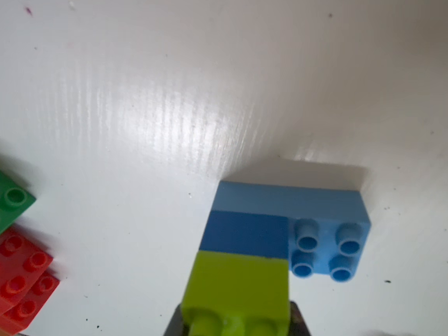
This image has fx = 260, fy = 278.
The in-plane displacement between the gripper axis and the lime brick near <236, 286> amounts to 0 cm to the right and 2 cm up.
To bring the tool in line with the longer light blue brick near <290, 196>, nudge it right.
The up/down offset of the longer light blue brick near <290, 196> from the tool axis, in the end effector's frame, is 3 cm up.
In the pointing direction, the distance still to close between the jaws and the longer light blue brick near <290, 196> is 3 cm.
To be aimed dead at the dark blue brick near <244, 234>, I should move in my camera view up.
